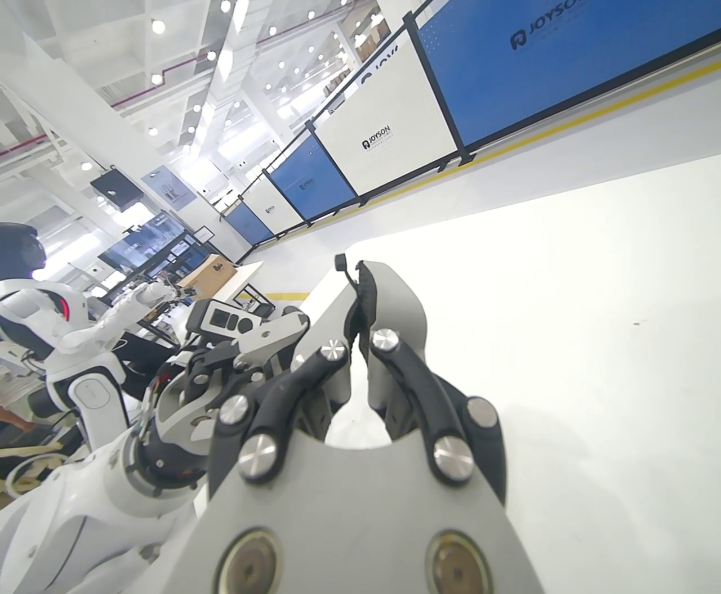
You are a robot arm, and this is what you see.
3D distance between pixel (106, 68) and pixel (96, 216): 2.07 m
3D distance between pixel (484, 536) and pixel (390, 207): 2.71 m
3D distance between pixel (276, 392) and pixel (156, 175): 5.64 m
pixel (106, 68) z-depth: 3.41 m
